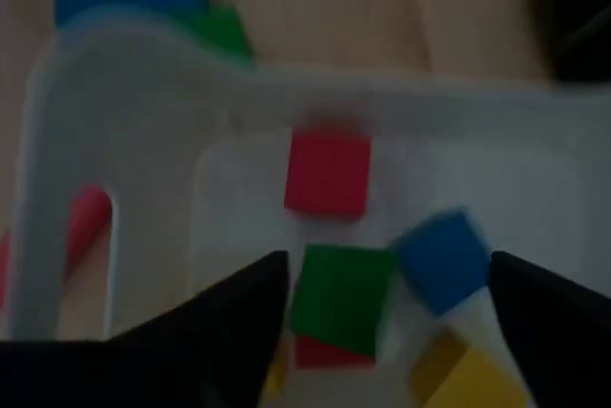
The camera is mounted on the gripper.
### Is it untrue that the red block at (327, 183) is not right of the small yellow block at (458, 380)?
no

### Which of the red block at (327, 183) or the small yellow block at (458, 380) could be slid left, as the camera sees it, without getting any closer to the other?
the red block

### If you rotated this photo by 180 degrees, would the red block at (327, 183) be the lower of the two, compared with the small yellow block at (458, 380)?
yes

